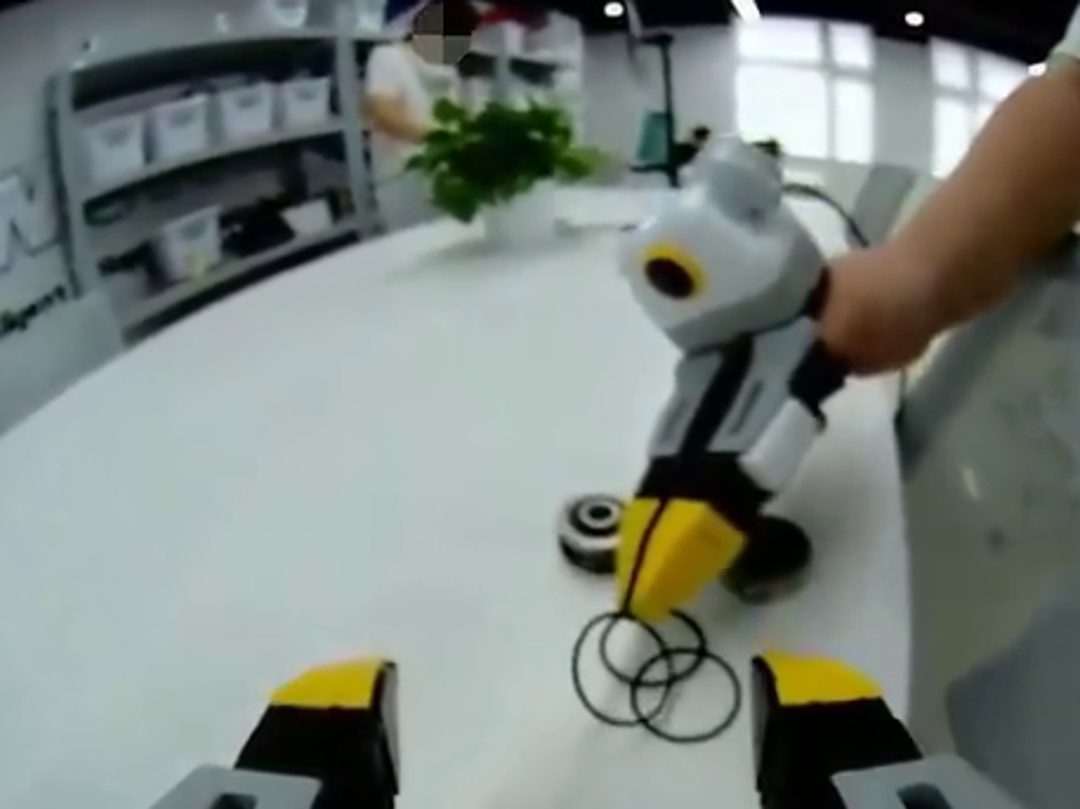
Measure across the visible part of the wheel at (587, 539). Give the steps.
Actual span: about 3.8 cm
Edges: (583, 570), (593, 495)
Apparent span = sqrt((593 - 583)^2 + (570 - 495)^2) = 76 px
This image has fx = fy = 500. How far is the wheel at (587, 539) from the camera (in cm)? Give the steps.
Depth = focal length * actual span / apparent span = 500 * 3.8 / 76 = 25.0 cm
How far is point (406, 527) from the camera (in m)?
0.269
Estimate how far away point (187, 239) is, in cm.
162.5
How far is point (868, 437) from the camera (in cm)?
30.8
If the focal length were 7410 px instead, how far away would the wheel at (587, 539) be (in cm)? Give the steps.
Depth = focal length * actual span / apparent span = 7410 * 3.8 / 76 = 370.5 cm
